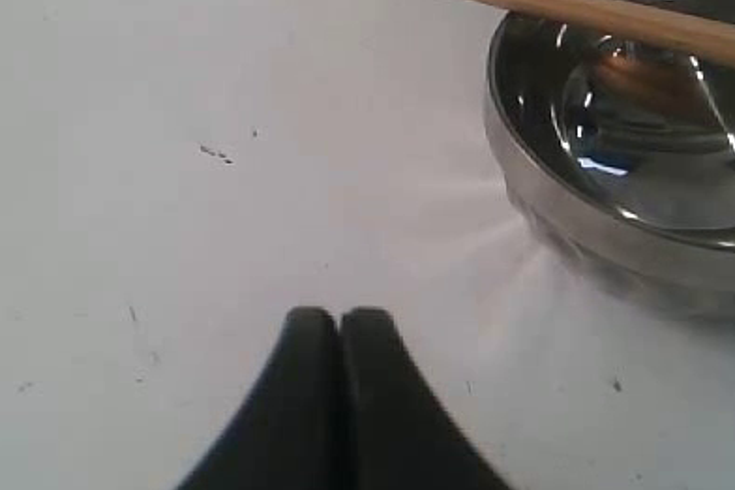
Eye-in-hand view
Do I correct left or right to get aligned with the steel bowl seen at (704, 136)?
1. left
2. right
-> 2.
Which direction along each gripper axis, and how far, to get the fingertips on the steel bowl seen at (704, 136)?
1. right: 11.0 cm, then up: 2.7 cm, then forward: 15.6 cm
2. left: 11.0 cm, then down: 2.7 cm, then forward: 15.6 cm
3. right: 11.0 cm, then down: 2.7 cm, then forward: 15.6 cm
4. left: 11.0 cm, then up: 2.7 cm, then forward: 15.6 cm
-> 3.
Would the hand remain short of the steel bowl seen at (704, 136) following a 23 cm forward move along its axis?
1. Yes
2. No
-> 2.
